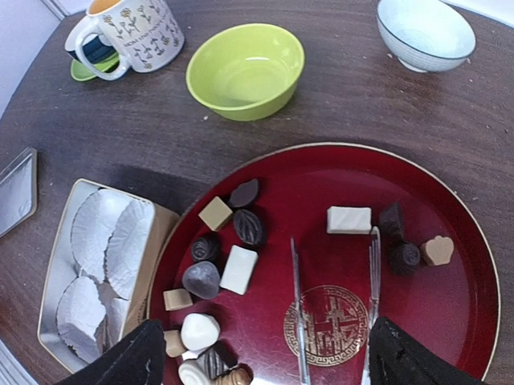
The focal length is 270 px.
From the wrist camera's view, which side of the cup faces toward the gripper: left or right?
Right
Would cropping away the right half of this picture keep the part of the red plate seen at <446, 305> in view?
No
